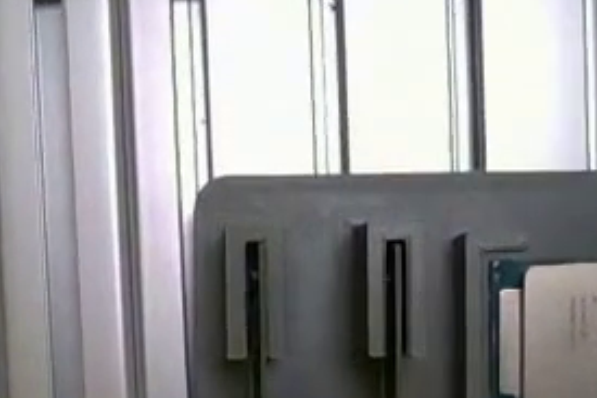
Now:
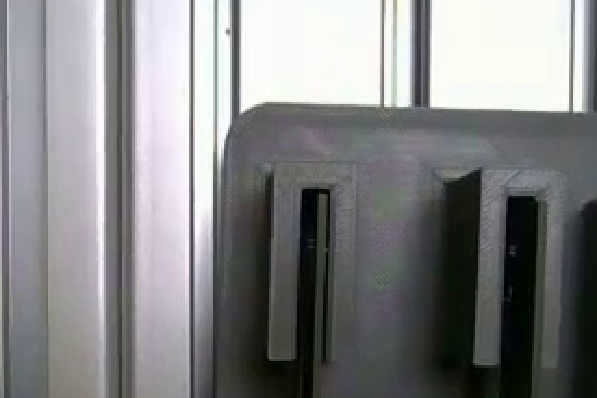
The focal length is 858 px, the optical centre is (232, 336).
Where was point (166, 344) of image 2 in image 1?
[168, 352]
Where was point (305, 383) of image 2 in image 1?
[255, 375]
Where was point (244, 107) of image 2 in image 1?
[211, 178]
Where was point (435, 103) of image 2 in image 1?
[350, 170]
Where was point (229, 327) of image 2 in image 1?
[209, 337]
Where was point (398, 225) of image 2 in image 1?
[325, 260]
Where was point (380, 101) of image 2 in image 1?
[311, 170]
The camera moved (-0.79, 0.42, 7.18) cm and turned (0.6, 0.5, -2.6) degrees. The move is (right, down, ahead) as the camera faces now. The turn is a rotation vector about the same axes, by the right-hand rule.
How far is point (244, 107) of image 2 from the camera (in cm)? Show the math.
In image 1: (211, 178)
Lens distortion: small
Without the rotation = (211, 178) rotated by (-0.6, -0.5, 2.6) degrees = (211, 186)
Disparity in y = 186 - 107 = 79 px
Pixels from centre = 186 - 336 = -150 px
Depth = (focal length * move down - pixels from centre * move ahead) / disparity = (858 * 0.42 - (-150) * 7.18) / 79 = (360.36 - (-1077)) / 79 = 1437.36 / 79 = 18.2 cm
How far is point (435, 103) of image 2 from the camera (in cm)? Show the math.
In image 1: (350, 170)
Lens distortion: small
Without the rotation = (350, 170) rotated by (-0.6, -0.5, 2.6) degrees = (349, 185)
Disparity in x = 349 - 435 = -86 px
Pixels from centre = 349 - 232 = 117 px
Depth = (focal length * move right - pixels from centre * move ahead) / disparity = (858 * (-0.79) - 117 * 7.18) / (-86) = (-677.82 - 840.06) / (-86) = -1517.88 / (-86) = 17.6 cm
